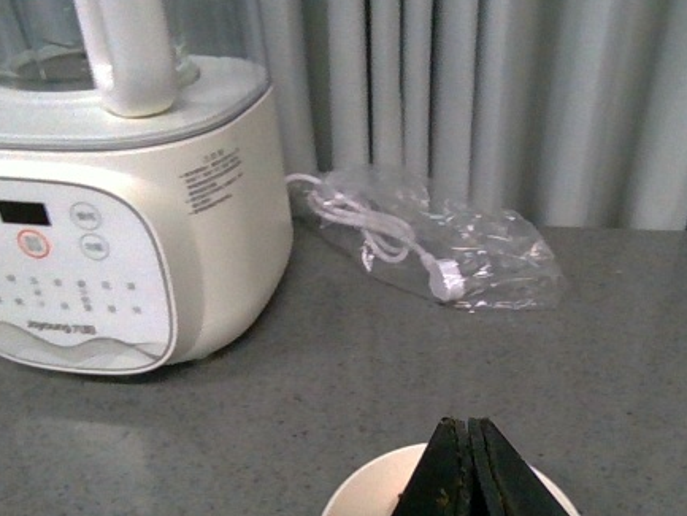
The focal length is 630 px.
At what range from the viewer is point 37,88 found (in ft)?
1.273

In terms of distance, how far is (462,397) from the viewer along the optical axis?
40.4 centimetres

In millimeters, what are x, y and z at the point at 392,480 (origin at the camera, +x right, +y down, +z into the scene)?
(24, 108, 301)

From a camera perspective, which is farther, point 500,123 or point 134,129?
point 500,123

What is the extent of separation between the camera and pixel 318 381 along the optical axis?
0.425 metres

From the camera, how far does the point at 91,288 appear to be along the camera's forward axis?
0.377 meters

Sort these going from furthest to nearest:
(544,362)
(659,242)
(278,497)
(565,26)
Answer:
(659,242)
(565,26)
(544,362)
(278,497)

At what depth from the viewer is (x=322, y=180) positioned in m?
0.605

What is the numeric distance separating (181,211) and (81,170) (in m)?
0.054

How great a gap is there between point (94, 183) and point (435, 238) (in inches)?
10.64

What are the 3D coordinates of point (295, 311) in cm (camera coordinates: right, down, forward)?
(-3.7, 4.3, 50.0)

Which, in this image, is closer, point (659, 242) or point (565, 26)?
point (565, 26)

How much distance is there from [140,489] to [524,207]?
0.455 meters

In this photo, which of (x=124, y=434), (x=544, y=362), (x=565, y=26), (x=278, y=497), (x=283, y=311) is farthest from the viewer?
(x=565, y=26)

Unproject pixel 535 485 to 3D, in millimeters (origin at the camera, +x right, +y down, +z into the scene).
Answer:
(25, 29, 78)

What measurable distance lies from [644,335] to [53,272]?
40.2 centimetres

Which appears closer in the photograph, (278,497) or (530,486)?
(530,486)

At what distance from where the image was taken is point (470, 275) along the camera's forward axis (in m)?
0.486

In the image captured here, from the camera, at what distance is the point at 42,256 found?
0.372 m

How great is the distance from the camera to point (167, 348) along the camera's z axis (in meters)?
0.391

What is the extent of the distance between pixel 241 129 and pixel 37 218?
0.408ft

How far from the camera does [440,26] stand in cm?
53.8

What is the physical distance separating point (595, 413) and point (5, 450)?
1.189 feet
